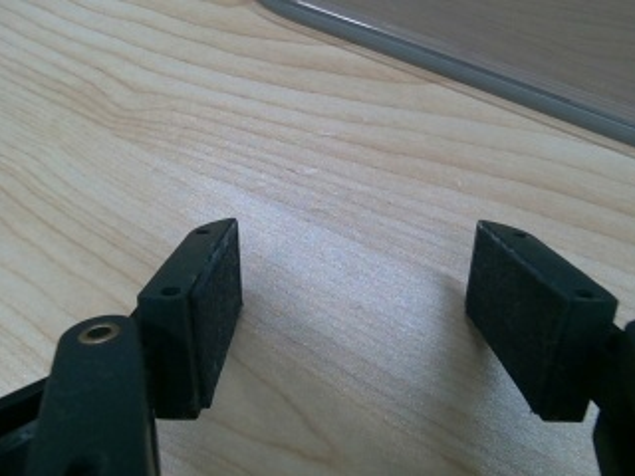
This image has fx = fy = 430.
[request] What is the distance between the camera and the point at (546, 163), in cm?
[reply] Maybe 12.7 centimeters.
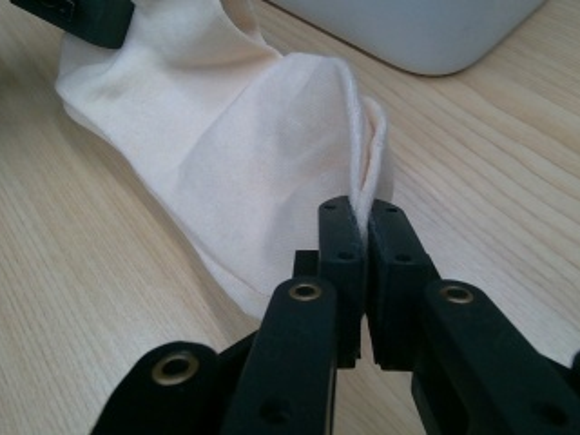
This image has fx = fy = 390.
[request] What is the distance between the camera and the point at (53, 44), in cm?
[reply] Maybe 24.2 centimeters.
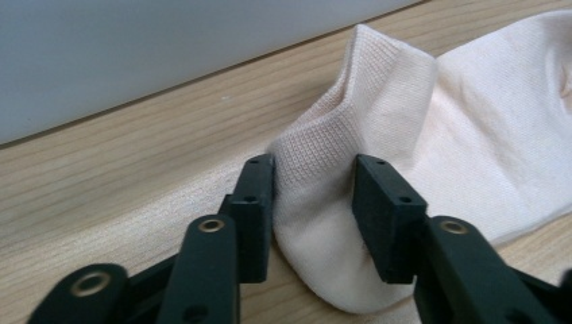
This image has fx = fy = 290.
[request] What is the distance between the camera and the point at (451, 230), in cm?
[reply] Maybe 6.5 centimeters.
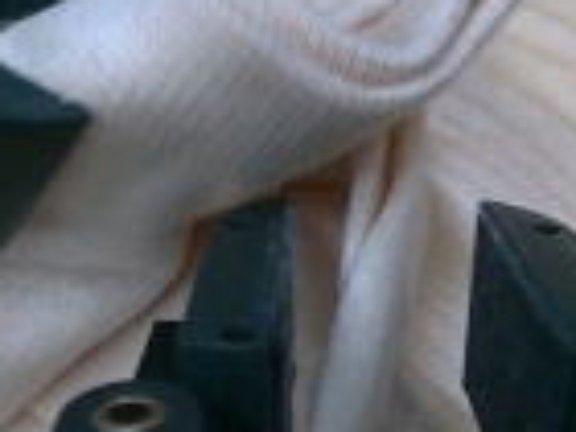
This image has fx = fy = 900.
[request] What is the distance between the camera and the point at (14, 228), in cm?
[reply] Maybe 8.9 centimeters.
